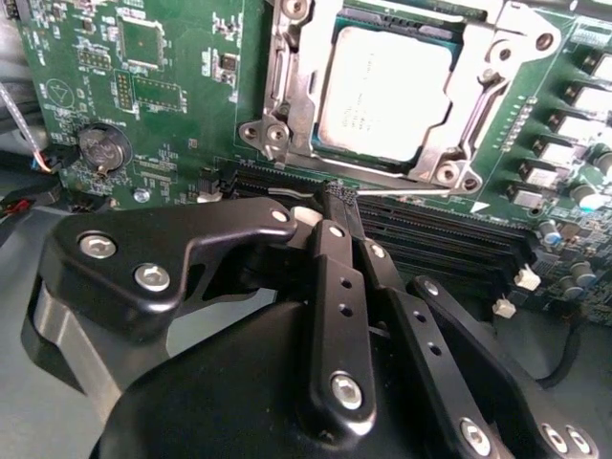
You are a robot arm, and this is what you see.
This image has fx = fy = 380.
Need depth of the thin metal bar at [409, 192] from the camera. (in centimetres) Around 16.1 centimetres
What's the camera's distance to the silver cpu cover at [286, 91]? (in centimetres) Around 14.0 centimetres
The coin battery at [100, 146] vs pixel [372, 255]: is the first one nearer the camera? Nope
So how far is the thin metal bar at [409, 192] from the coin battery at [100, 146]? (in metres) Around 0.138 metres
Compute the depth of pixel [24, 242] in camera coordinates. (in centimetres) Around 17.7 centimetres
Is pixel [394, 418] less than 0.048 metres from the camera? Nope
